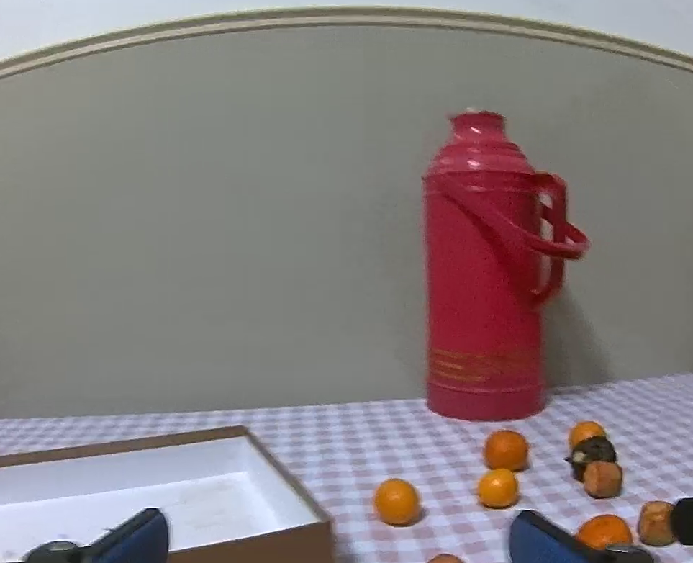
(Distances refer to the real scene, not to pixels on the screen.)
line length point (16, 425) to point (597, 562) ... 74.4 cm
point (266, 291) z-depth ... 72.7 cm
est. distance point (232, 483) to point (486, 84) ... 63.9 cm
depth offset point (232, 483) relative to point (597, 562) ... 35.2 cm
